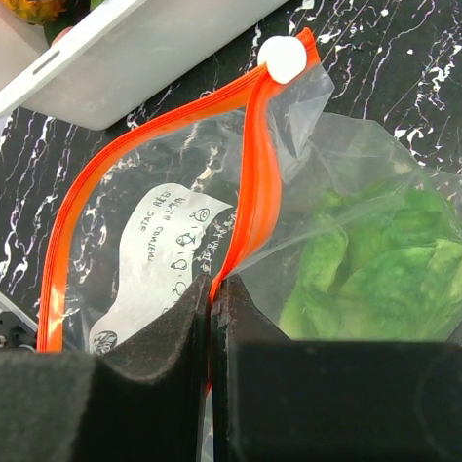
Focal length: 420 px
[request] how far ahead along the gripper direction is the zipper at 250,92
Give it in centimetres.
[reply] 5.5 cm
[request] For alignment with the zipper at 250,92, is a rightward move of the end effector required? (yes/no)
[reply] Yes
